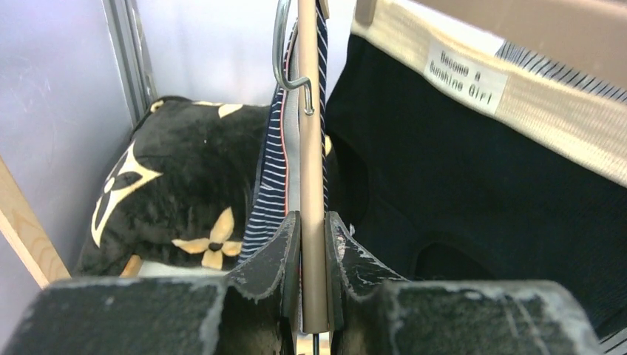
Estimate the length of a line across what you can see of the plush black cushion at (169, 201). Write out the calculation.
Actual span ≈ 29.5 cm
Endpoints: (159, 262), (188, 100)
Span in pixels = √((188 − 159)² + (262 − 100)²) = 165 px
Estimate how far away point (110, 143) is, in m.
0.561
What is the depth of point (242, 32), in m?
0.579
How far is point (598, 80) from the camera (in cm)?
14.6
